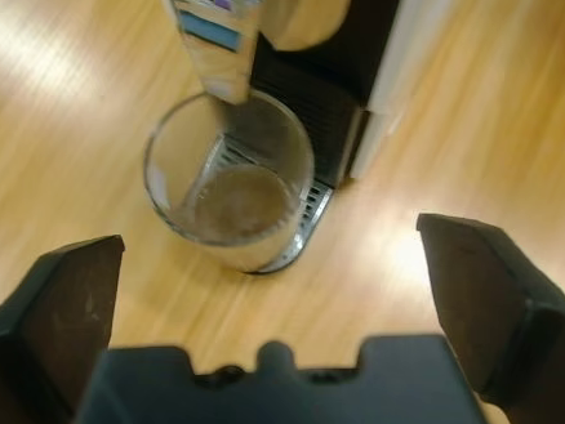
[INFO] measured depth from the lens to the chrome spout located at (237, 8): 10.9 cm
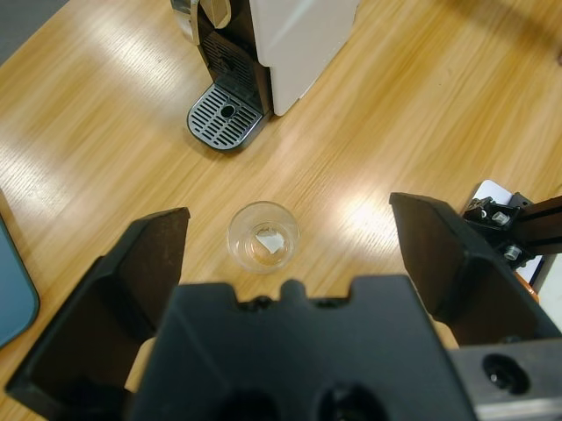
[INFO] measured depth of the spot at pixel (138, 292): 8.2 cm
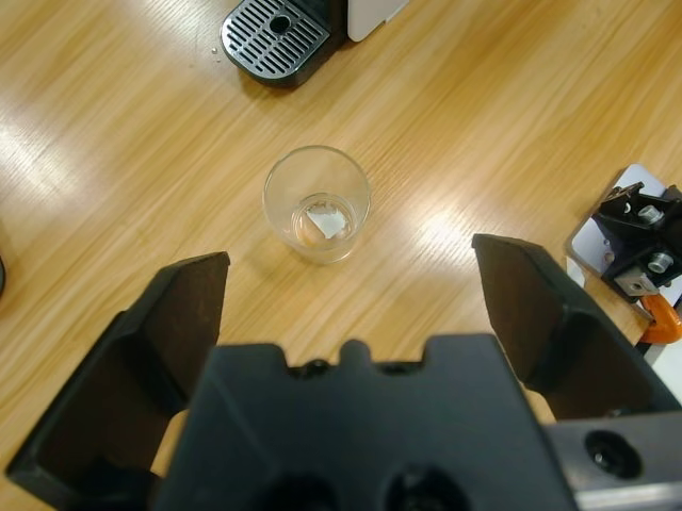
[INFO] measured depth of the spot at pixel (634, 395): 6.1 cm
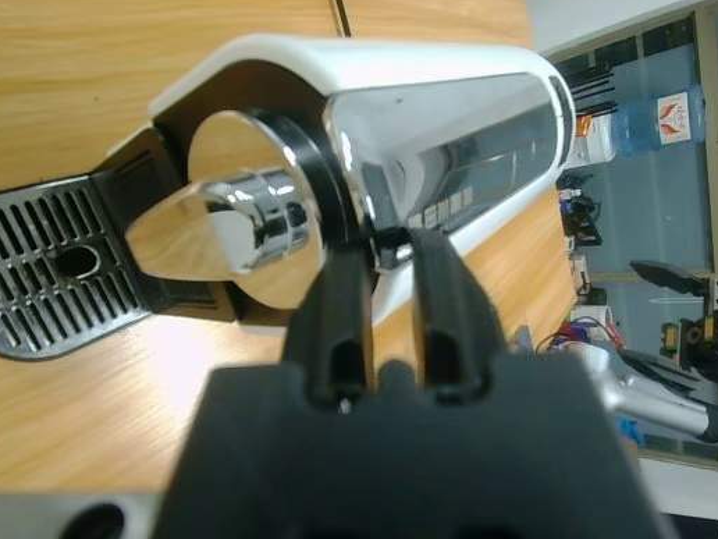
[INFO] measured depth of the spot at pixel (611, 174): 224.7 cm
